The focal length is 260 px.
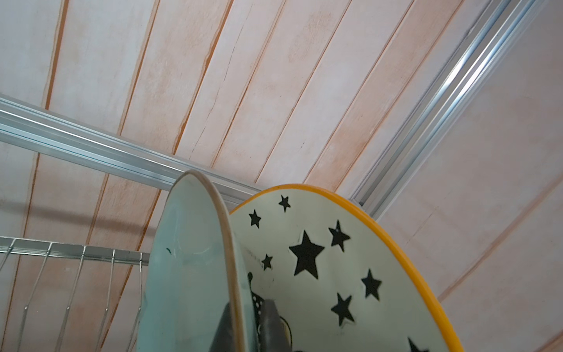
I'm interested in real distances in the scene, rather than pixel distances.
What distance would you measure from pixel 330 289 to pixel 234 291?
86 millimetres

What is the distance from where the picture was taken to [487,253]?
0.308 m

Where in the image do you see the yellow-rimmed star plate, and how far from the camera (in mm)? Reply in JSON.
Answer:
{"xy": [358, 261], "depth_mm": 137}

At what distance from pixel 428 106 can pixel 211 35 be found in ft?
0.941

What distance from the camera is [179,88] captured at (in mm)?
282

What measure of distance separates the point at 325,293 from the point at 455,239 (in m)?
0.254

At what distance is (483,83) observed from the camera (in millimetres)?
350

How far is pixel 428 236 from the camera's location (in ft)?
1.168

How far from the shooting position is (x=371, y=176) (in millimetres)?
404

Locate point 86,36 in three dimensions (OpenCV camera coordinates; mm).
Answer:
(-194, -131, 232)

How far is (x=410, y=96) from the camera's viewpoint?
372 millimetres

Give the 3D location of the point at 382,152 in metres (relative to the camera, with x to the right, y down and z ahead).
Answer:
(0.143, -0.034, 0.402)

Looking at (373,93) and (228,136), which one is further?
(373,93)

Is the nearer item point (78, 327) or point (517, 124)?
point (517, 124)

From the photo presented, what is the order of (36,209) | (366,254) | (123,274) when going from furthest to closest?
(123,274), (36,209), (366,254)

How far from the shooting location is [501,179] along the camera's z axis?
314 millimetres

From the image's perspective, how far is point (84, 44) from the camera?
23.5 centimetres

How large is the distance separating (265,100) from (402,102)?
0.189 metres

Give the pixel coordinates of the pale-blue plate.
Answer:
[187,281]
